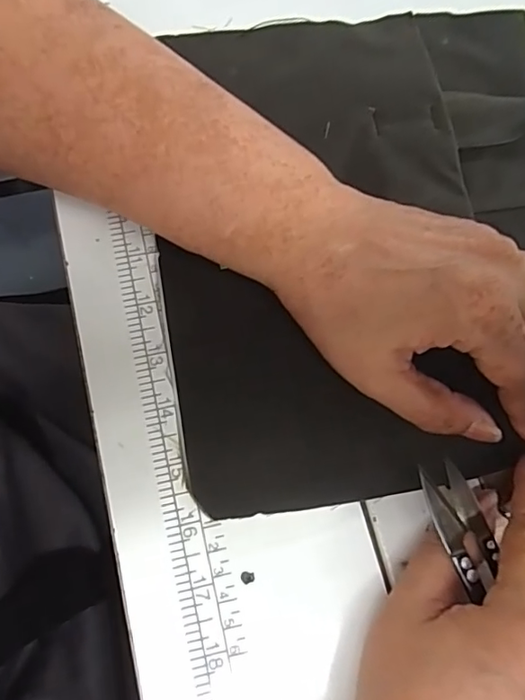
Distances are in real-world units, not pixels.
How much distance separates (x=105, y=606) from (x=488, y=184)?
355 millimetres

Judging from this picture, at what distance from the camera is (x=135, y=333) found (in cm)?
23.9

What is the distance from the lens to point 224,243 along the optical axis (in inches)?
8.54

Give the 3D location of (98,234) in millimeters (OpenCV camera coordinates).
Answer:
(-80, -55, 249)

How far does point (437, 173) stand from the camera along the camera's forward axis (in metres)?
0.28

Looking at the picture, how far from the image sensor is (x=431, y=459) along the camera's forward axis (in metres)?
0.23

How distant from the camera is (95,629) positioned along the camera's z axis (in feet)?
1.16

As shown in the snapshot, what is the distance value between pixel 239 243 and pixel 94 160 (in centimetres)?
6.5

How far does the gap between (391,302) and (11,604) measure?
295 millimetres

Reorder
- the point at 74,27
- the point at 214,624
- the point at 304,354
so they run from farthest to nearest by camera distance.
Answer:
the point at 304,354 > the point at 214,624 > the point at 74,27

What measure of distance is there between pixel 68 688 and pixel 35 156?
32.7 cm

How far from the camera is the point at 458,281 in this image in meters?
0.20

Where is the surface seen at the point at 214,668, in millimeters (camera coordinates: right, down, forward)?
(-20, 126, 206)

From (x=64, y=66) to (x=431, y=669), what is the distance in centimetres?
24.3

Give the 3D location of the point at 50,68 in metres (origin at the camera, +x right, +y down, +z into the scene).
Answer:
(-0.078, -0.102, 0.188)

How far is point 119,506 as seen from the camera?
0.22 meters

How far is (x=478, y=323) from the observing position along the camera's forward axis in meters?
0.20

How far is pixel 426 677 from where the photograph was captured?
0.580ft

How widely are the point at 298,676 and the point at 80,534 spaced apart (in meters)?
0.25

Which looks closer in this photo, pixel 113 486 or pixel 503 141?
pixel 113 486

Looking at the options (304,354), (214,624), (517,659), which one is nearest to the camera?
(517,659)

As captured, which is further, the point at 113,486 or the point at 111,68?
the point at 113,486

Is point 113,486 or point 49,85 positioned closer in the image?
point 49,85
